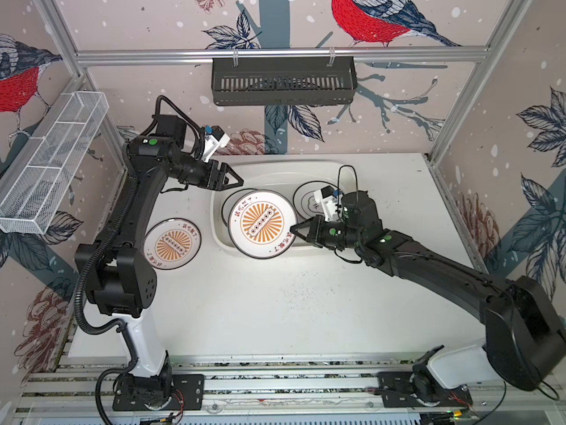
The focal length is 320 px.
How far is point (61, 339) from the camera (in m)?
0.876
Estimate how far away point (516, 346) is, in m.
0.422
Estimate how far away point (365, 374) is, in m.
0.779
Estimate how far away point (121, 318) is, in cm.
53.8
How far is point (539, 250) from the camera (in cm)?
78.2
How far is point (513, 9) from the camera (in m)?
0.837
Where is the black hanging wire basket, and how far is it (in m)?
(253, 81), 1.080 m
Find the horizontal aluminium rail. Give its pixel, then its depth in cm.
(19, 53), 77.1 cm
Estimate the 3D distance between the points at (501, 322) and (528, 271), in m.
0.541
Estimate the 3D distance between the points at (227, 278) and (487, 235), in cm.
79.0
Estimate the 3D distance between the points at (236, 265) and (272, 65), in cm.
59.5
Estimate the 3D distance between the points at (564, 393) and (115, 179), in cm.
144.0
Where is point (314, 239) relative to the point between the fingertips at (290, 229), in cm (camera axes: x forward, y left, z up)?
-10.4, -4.2, -0.7
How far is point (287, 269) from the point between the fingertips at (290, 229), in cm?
18.3
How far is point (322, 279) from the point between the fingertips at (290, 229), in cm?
21.2
